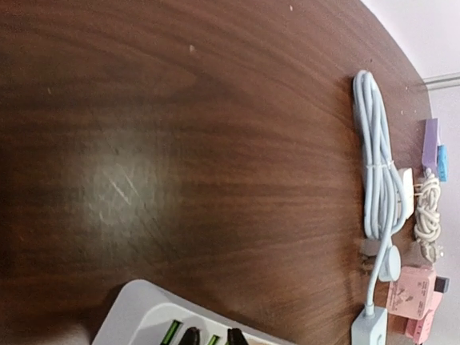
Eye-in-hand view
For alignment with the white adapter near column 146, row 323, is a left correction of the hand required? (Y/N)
Y.
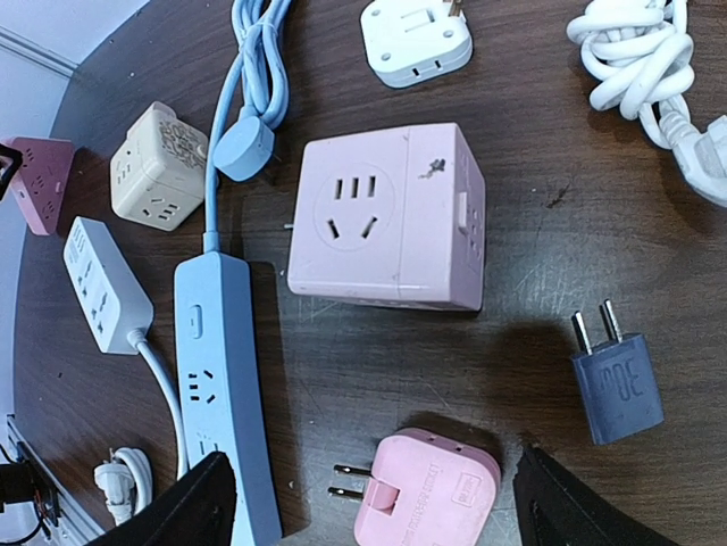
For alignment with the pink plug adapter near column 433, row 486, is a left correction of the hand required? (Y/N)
N.
